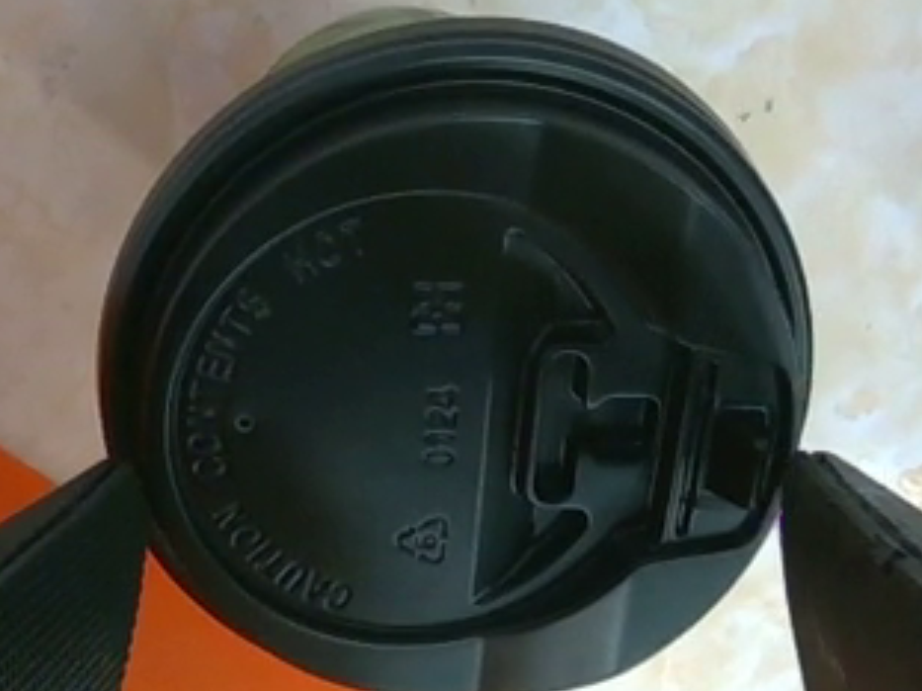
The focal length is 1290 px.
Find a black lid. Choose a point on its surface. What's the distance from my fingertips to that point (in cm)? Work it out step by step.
Where the fingertips would meet: at (462, 487), depth ≈ 14.9 cm
Black lid: at (455, 318), depth ≈ 14.4 cm
Ahead = object depth - fingertip depth = 14.4 - 14.9 = -0.5 cm
Right of the fingertips ≈ -0.1 cm
Down from the fingertips ≈ -2.0 cm
Distance = sqrt(ahead^2 + right^2 + down^2) = sqrt((-0.5)^2 + (-0.1)^2 + (-2.0)^2) = 2.1 cm
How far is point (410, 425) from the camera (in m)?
0.15
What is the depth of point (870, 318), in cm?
28.9
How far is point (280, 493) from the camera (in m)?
0.15
